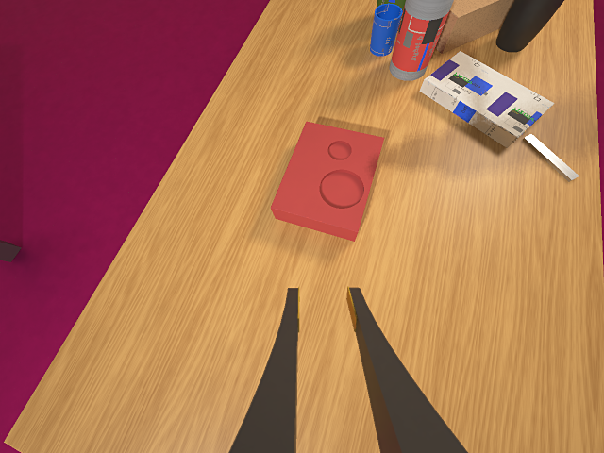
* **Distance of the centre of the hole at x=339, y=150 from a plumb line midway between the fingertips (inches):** 7.3
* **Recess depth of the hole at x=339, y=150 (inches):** 0.2
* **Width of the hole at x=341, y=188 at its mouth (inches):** 2.0
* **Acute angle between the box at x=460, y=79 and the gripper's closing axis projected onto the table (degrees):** 49
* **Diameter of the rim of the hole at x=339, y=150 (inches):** 1.1
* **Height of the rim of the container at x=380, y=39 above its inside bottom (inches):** 2.0
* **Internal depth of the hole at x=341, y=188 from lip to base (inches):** 0.2
